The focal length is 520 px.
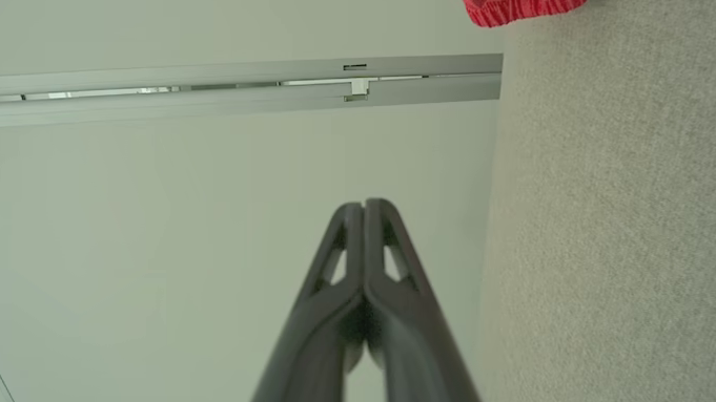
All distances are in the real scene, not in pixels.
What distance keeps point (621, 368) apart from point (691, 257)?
0.07m

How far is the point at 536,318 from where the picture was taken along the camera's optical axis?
0.29m

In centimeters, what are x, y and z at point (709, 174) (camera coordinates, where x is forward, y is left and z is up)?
(15.6, -10.6, 0.8)

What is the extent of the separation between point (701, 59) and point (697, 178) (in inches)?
1.44

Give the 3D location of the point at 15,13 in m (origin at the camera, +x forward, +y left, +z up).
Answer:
(0.534, 0.369, 0.203)

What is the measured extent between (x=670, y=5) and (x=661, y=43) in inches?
0.47

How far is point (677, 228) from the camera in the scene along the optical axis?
172mm

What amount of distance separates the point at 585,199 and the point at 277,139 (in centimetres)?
46.8

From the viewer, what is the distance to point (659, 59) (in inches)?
6.67

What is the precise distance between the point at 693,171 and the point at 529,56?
12.3 centimetres

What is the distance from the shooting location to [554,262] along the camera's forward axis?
26.0 centimetres

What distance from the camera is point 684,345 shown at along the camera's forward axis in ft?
0.58

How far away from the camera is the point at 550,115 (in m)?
0.25

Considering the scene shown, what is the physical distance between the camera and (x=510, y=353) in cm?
34.1

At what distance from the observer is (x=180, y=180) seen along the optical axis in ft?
2.12

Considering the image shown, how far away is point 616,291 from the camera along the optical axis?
0.21 m

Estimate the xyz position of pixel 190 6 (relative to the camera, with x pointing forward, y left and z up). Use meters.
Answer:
(0.547, 0.181, 0.211)
